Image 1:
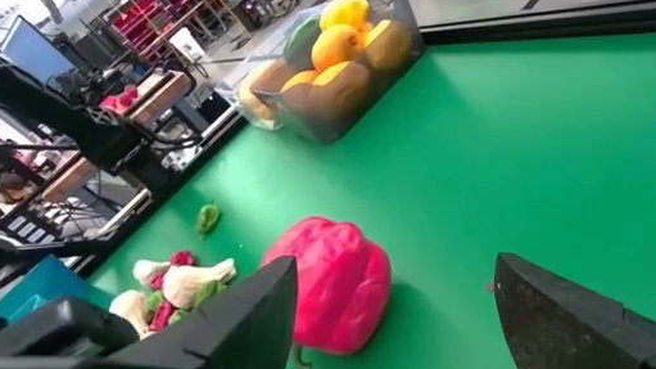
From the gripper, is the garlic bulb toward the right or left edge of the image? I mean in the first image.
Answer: left
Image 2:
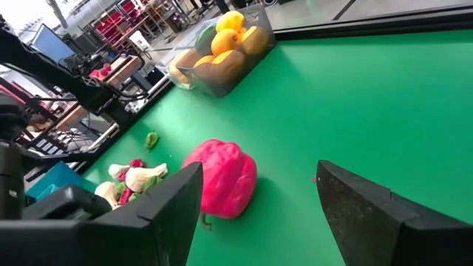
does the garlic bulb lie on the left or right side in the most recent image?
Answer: left
